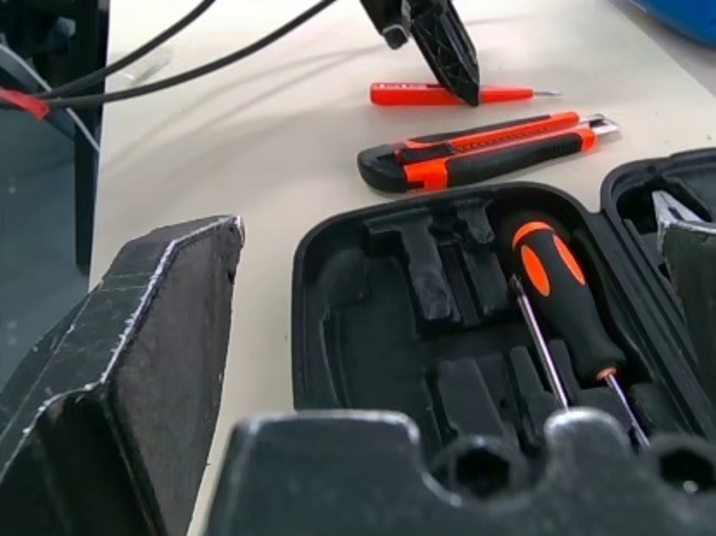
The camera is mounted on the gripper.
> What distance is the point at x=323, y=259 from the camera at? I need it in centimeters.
31.9 cm
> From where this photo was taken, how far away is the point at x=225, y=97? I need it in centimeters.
45.7 cm
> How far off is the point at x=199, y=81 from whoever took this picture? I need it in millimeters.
471 mm
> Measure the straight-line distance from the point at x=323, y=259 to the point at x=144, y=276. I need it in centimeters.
24.6 cm
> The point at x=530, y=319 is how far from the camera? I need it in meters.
0.291 m
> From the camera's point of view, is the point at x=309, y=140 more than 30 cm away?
yes
